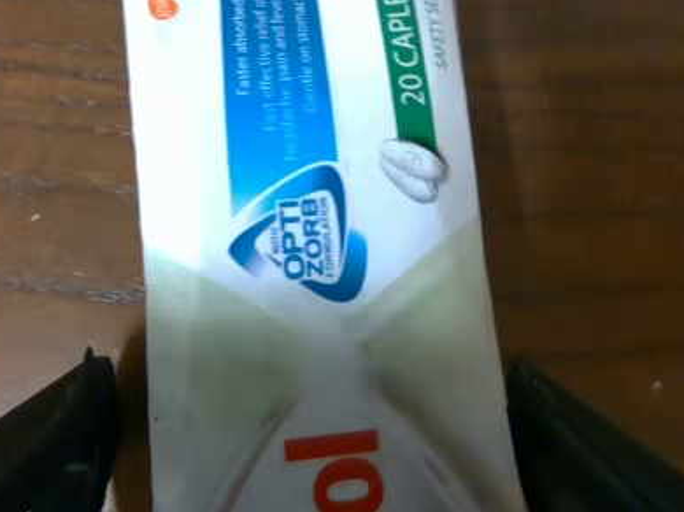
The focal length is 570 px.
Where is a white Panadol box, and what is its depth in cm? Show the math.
Position in the image: (330, 402)
Edge pixels: (146, 253), (480, 233)
Span in pixels = sqrt((480 - 146)^2 + (253 - 233)^2) = 335 px
Real span: about 4.8 cm
Distance = focal length * real span / span in pixels = 570 * 4.8 / 335 = 8.2 cm
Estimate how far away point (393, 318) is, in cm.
7.7
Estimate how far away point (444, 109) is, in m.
0.085
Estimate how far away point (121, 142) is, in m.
0.107
